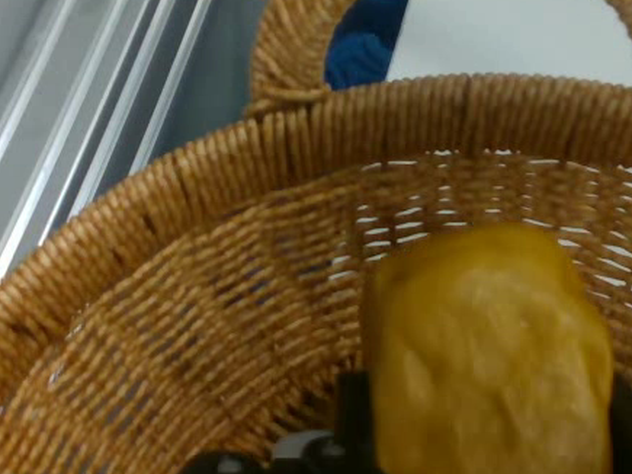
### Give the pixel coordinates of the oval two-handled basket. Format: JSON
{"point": [161, 274]}

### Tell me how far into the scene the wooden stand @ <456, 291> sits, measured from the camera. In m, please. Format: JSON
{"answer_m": null}

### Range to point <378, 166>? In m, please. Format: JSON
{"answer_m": 0.234}

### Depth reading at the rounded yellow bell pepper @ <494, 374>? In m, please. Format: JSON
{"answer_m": 0.150}

